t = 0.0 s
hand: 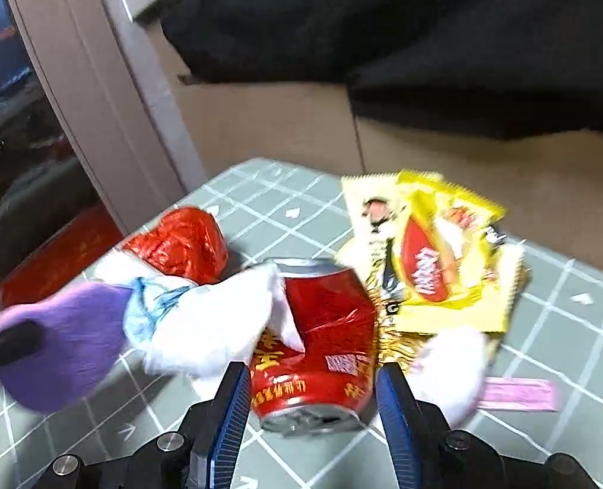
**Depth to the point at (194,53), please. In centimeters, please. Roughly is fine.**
49

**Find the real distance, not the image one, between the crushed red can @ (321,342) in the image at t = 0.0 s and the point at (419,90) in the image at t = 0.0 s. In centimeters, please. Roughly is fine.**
21

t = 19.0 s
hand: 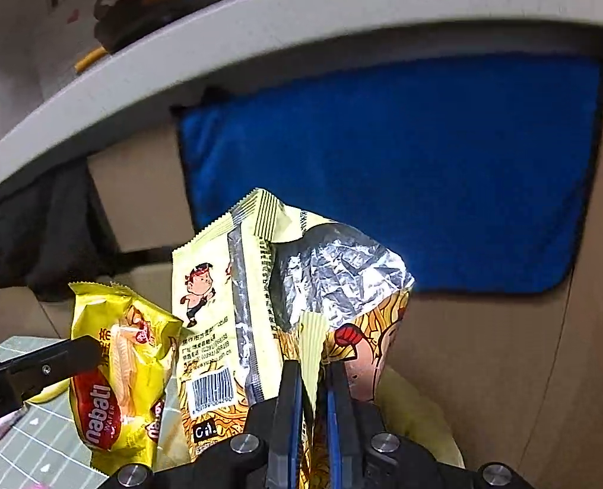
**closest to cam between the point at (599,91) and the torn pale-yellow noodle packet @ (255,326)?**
torn pale-yellow noodle packet @ (255,326)

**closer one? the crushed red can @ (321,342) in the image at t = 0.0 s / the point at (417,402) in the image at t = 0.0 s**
point at (417,402) in the image at t = 0.0 s

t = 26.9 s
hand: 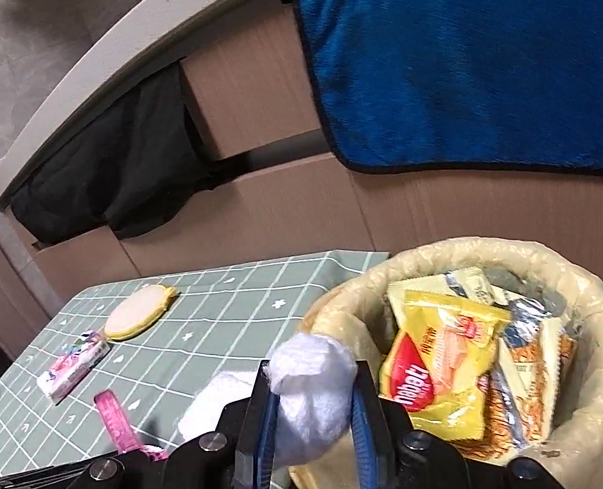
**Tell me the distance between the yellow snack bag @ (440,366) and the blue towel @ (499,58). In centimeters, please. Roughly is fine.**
24

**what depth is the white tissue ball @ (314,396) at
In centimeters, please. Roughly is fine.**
10

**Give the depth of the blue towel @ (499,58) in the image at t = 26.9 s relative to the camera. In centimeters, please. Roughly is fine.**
24

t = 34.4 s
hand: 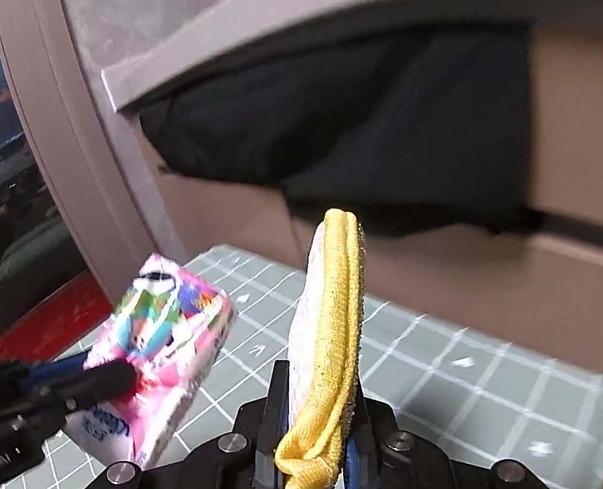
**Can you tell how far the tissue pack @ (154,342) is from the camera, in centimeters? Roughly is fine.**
16

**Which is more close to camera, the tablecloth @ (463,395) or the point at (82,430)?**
point at (82,430)

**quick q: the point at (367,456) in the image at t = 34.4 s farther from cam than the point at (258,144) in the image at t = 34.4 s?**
No

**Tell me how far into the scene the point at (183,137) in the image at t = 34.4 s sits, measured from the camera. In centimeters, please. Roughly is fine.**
55

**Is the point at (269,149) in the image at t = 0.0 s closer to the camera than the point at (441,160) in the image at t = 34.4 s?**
No

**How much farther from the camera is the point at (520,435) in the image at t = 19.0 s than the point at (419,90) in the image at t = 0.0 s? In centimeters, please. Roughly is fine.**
12

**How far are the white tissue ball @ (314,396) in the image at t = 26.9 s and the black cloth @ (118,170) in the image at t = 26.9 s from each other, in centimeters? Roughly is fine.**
48

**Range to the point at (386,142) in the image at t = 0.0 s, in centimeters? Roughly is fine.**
36

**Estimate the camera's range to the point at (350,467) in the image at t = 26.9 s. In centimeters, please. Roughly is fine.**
17

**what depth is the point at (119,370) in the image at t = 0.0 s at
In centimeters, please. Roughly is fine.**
27

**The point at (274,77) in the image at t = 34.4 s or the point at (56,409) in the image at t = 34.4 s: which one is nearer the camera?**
point at (56,409) in the image at t = 34.4 s

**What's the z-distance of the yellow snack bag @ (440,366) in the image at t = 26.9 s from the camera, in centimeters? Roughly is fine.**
21

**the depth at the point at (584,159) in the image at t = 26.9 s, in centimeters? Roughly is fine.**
24

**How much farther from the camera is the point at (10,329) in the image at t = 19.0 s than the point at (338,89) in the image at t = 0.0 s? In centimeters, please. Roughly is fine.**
30

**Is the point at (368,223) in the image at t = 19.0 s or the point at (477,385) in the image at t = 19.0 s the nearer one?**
point at (368,223) in the image at t = 19.0 s

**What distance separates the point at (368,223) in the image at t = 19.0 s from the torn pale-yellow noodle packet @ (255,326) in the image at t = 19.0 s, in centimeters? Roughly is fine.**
19

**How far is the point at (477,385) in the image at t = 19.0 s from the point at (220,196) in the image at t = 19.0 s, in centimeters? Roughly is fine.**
35

